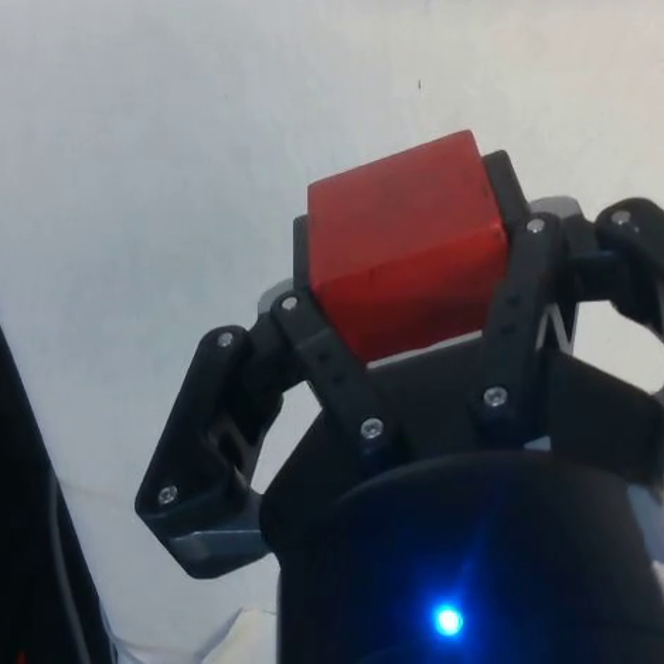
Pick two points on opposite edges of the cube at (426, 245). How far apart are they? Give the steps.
Physical size ≈ 4.2 cm
Endpoints: (310, 286), (501, 220)
Size in the image = √((501 − 310)² + (286 − 220)²) = 202 px
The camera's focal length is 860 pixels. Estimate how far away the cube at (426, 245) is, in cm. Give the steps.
Distance from the camera = focal length × physical size / size in the image = 860 × 4.2 / 202 = 17.9 cm
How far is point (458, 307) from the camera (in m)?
0.187
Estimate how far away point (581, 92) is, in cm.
46.6
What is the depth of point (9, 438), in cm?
149.1
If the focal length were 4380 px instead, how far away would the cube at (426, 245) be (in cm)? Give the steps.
Distance from the camera = focal length × physical size / size in the image = 4380 × 4.2 / 202 = 91.1 cm
